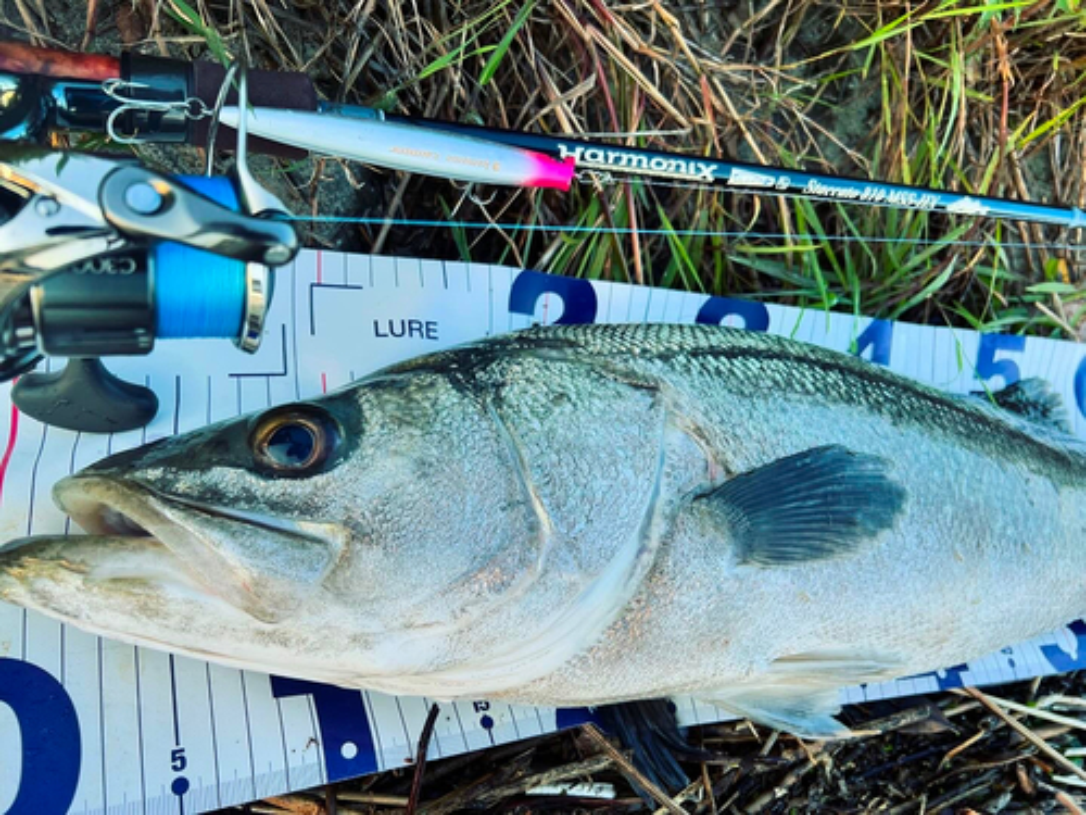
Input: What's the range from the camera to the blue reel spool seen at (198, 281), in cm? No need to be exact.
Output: 34 centimeters
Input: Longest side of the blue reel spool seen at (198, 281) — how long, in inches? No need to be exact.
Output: 2 inches
